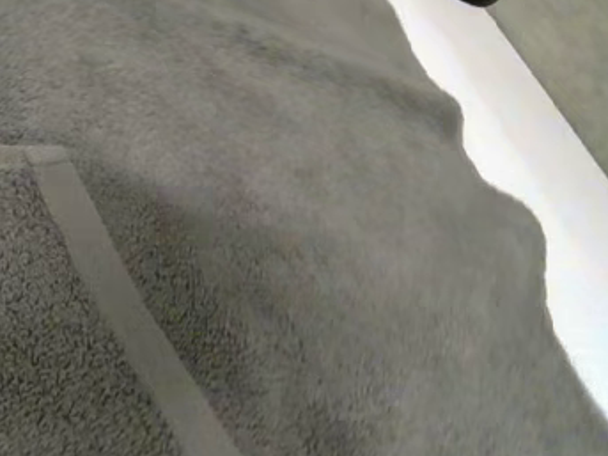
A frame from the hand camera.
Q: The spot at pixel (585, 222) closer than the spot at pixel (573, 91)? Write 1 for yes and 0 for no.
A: 1
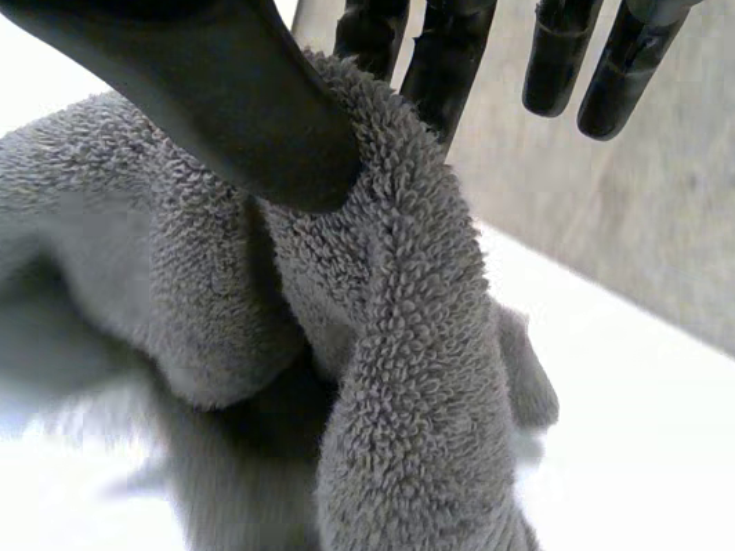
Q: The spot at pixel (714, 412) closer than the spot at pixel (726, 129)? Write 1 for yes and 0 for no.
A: 1
